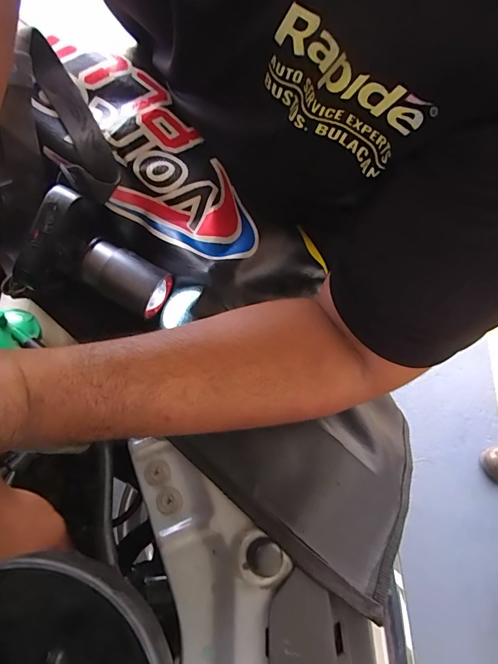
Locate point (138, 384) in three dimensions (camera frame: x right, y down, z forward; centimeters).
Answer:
(-6.3, 3.0, 21.7)

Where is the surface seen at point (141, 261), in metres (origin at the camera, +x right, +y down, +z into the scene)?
(-0.087, -0.058, 0.309)

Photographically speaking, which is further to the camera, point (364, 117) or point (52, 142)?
point (52, 142)

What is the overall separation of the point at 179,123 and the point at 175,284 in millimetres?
143

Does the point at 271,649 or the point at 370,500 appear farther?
the point at 370,500

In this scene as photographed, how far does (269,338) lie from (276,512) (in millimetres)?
132

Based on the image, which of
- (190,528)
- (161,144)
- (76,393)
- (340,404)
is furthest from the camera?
(161,144)

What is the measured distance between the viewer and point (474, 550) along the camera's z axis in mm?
1257

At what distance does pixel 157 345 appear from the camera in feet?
0.759

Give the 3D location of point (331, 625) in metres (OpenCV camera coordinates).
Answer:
(0.057, 0.205, 0.265)

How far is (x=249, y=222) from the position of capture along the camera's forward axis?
0.341 metres

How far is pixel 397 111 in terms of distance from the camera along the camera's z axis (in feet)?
0.576

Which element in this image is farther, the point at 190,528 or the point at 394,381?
the point at 190,528

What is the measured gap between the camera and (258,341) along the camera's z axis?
0.800 ft

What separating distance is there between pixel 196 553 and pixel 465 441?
4.178ft

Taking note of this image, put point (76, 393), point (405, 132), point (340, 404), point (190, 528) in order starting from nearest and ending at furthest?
point (405, 132)
point (76, 393)
point (340, 404)
point (190, 528)

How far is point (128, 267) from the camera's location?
302 mm

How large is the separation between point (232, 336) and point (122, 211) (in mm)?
184

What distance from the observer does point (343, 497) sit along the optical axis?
11.54 inches

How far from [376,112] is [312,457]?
0.236m

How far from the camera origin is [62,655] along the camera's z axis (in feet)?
0.645

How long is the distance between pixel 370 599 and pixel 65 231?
357 mm

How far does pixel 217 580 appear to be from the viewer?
0.280 m
